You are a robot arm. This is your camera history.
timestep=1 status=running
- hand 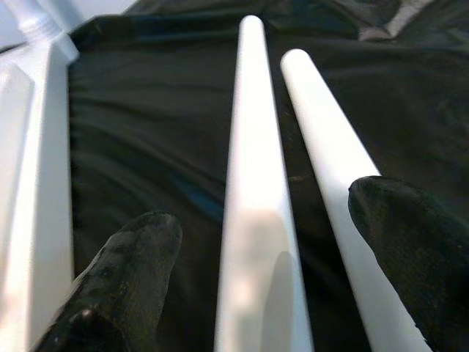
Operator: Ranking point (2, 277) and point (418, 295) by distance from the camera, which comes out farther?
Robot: Point (2, 277) is further away.
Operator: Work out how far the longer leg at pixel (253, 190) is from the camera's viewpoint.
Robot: Maybe 144 mm.
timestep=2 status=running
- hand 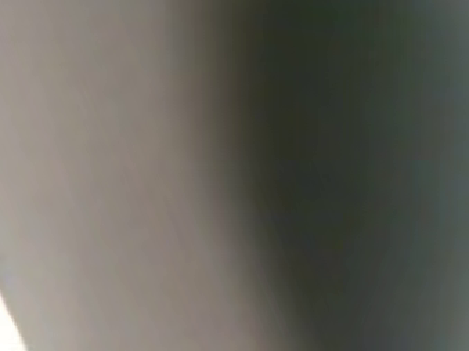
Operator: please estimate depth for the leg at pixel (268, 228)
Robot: 51 mm.
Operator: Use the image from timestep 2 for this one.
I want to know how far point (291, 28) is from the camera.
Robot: Close to 48 mm.
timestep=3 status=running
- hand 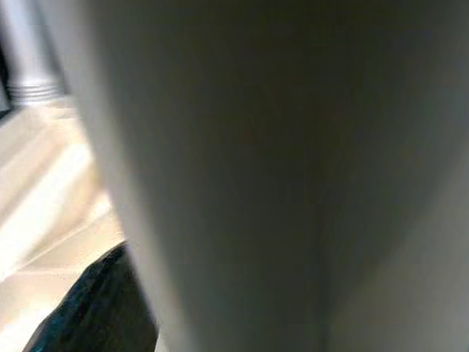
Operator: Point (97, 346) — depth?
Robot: It's 61 mm away.
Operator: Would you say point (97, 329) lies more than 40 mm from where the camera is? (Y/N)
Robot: Y
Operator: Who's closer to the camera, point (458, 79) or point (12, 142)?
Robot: Going with point (458, 79).
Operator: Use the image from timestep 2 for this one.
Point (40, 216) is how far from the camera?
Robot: About 55 mm.
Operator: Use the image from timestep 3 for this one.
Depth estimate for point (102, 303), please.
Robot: 64 mm, roughly.
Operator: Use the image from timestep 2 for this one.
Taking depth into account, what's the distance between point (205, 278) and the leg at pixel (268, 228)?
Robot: Roughly 8 mm.
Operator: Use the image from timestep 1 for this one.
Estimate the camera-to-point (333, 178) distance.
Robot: Estimated at 148 mm.
